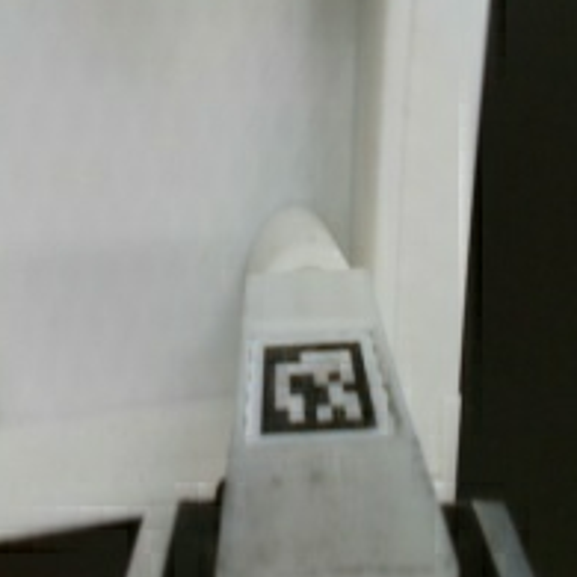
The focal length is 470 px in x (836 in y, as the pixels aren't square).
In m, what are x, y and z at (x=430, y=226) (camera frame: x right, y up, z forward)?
(0.039, 0.010, 0.127)

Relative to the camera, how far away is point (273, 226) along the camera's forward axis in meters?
0.142

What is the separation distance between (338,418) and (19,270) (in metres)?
0.109

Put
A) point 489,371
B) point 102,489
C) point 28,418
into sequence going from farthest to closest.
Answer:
point 489,371, point 28,418, point 102,489

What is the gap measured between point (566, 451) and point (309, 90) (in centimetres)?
12.9

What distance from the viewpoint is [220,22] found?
0.136 meters

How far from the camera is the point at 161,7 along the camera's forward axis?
133 mm

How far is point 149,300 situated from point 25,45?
0.052m

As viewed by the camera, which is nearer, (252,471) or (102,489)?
(252,471)

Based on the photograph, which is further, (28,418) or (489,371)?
(489,371)

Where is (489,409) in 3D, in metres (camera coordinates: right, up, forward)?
(0.075, -0.025, 0.172)

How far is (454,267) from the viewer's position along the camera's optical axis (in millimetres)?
130

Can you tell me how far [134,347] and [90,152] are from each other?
0.117 ft

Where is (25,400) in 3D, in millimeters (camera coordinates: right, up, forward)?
(-81, -20, 147)

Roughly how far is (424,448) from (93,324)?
0.103 meters

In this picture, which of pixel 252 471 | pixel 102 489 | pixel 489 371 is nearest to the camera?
pixel 252 471

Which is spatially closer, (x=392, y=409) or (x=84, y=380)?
(x=392, y=409)

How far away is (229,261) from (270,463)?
80 millimetres

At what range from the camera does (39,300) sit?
0.142 m

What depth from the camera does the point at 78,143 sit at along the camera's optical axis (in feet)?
0.447

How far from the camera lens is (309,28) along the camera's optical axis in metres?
0.139

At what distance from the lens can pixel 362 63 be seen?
137mm

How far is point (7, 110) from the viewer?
13.2 centimetres
